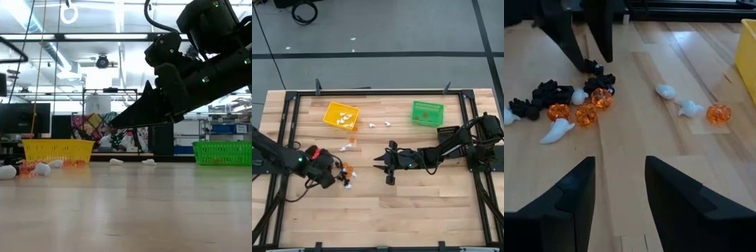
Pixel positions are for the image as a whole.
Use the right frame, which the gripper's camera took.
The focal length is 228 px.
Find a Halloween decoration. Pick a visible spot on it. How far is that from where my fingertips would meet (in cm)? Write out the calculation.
Where the fingertips would meet: at (620, 165), depth ≈ 10.9 cm
Halloween decoration: at (561, 108), depth ≈ 22.7 cm
Ahead = object depth - fingertip depth = 22.7 - 10.9 = 11.8 cm
Right of the fingertips ≈ -4.8 cm
Down from the fingertips ≈ -3.6 cm
Distance = √(ahead² + right² + down²) = √(11.8² + (-4.8)² + (-3.6)²) = 13.2 cm
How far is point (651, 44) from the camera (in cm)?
37.2
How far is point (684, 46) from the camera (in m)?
0.372
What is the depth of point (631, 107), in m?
0.250
